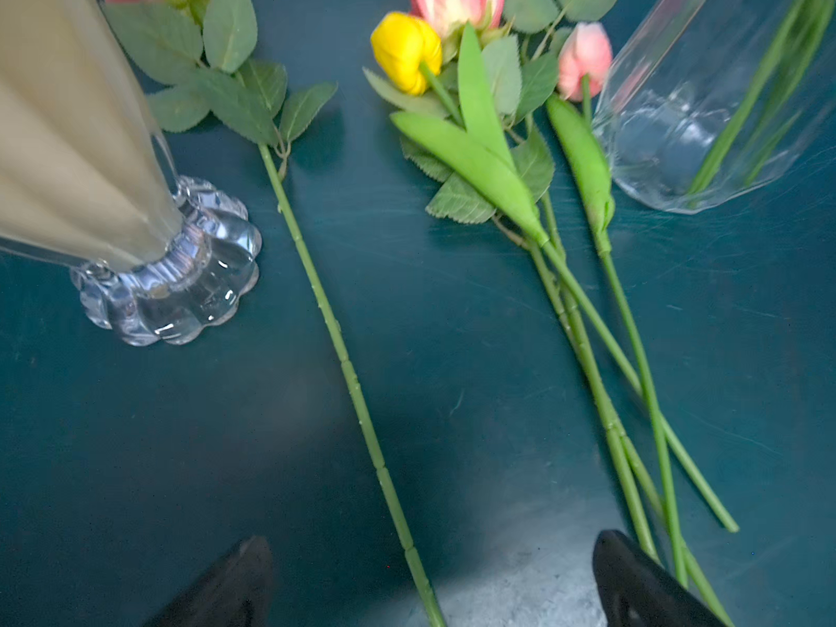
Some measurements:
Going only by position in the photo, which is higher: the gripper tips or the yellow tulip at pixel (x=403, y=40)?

The yellow tulip at pixel (x=403, y=40).

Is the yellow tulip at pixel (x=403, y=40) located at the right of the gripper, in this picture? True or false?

False.

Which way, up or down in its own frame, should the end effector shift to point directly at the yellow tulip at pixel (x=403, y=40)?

Up.

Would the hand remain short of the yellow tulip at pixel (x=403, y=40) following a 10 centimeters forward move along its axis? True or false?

True.

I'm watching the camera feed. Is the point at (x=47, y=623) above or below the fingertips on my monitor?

Below.

